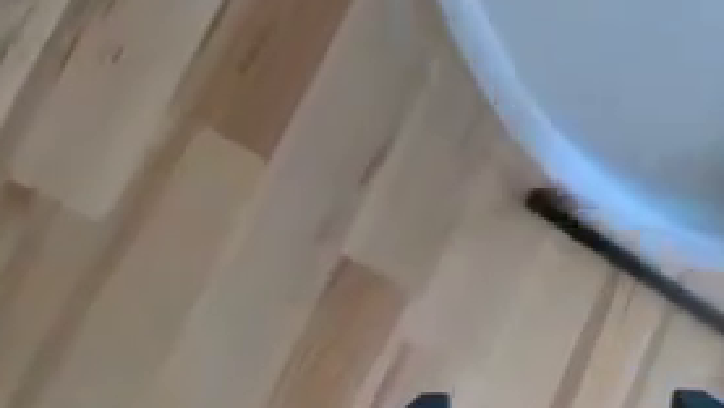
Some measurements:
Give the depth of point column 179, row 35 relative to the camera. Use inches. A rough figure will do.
About 13 in
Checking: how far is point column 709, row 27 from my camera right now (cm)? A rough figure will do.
About 19 cm
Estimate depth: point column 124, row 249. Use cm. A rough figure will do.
About 33 cm
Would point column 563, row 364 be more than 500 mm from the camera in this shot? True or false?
False
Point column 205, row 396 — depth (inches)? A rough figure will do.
About 14 in
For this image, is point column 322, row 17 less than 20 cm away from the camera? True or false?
False
